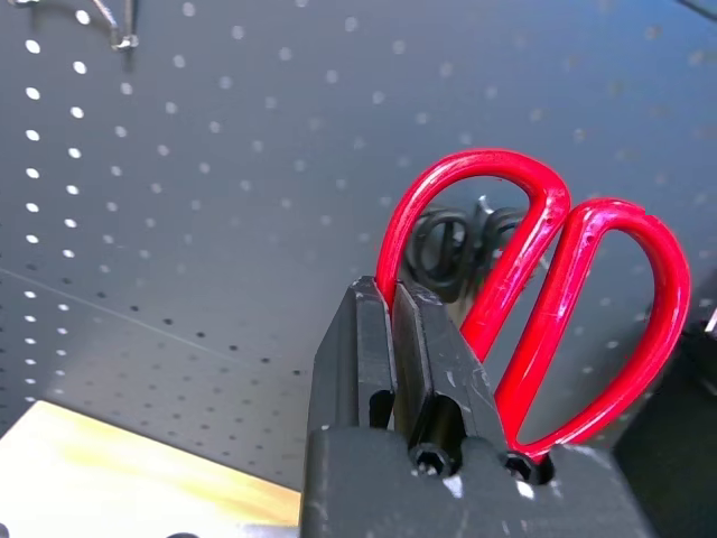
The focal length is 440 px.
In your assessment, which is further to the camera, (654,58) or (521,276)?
(654,58)

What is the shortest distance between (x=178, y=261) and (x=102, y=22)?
0.128 m

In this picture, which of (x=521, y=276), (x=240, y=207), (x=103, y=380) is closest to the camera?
(x=521, y=276)

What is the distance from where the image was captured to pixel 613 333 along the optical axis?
26.2cm

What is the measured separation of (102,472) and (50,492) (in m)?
0.033

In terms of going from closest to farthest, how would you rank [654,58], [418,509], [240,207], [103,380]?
1. [418,509]
2. [654,58]
3. [240,207]
4. [103,380]

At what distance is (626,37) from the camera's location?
0.184m

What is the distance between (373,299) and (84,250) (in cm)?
24.3

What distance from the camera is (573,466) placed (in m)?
0.061

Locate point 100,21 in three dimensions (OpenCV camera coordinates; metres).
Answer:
(-0.116, -0.115, 0.202)

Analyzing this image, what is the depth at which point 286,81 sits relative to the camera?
0.681 feet

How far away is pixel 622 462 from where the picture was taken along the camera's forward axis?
230 mm

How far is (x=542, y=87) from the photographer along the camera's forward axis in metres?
0.197

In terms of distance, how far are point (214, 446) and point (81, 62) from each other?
0.949ft

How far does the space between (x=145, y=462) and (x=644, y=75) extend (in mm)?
416

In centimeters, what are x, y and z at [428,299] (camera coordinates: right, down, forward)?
(1.7, 0.7, 10.5)

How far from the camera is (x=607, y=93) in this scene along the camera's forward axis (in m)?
0.196

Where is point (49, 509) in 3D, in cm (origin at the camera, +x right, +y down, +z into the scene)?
(-21.5, 16.9, 31.3)

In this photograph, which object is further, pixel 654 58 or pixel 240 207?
pixel 240 207

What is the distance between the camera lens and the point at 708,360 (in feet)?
0.641

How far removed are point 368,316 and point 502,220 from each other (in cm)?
12.3

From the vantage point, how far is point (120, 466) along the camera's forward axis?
1.141 ft

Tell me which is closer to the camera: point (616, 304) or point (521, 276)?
point (521, 276)
